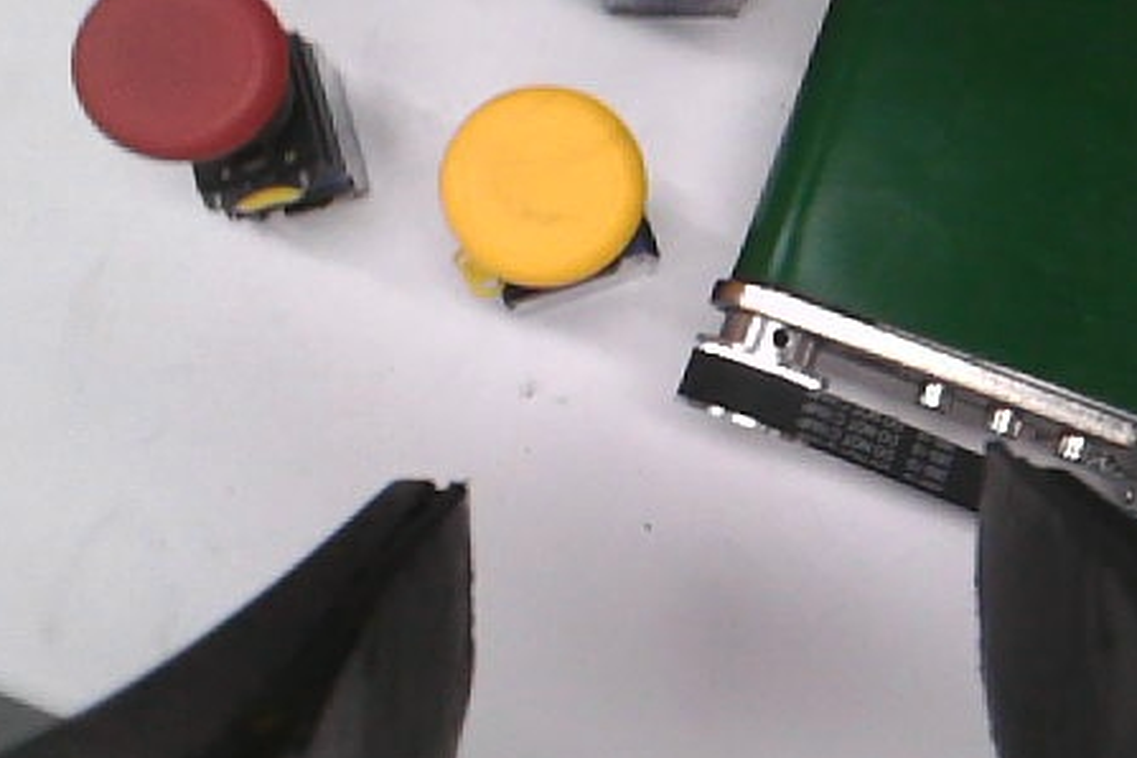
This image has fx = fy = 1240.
[INFO] the yellow button @ column 543, row 181 span across: 3.8 cm
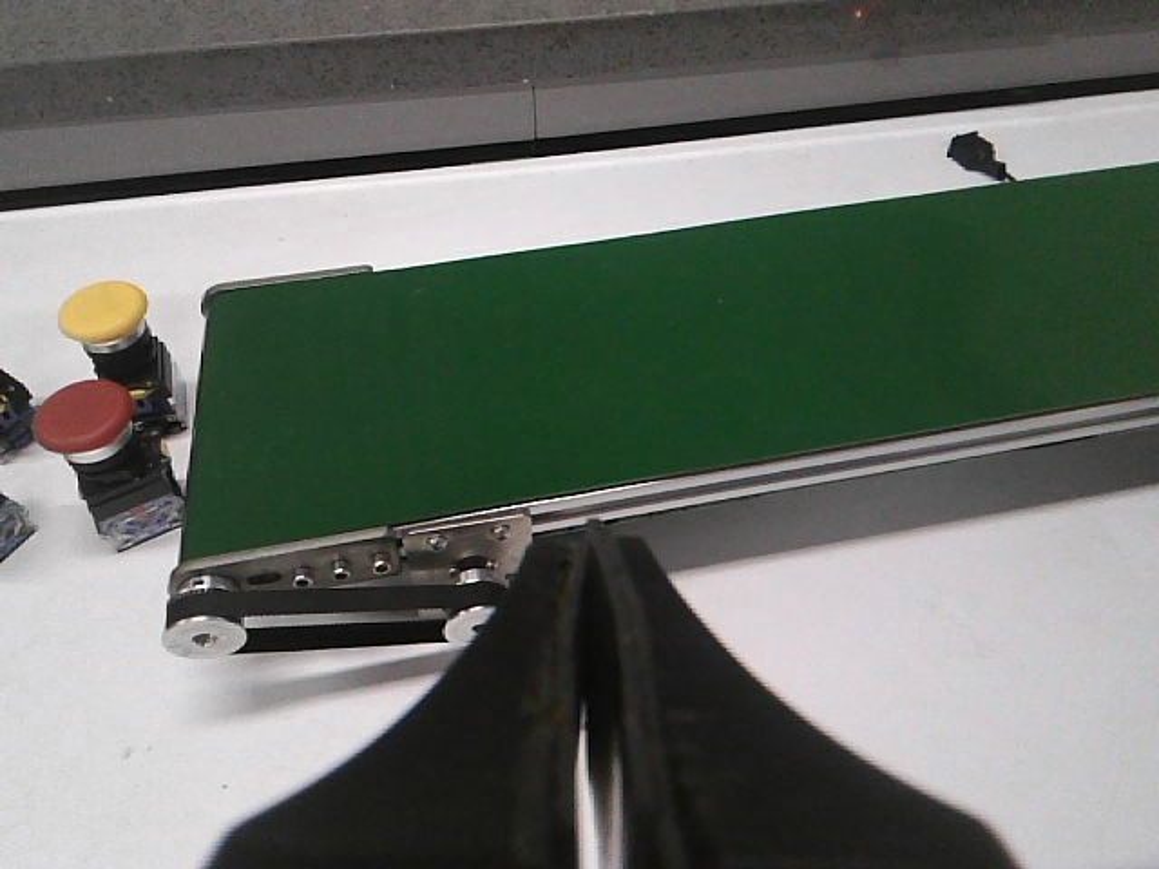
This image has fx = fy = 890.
[INFO] the red button @ column 86, row 415 span across: 3.7 cm
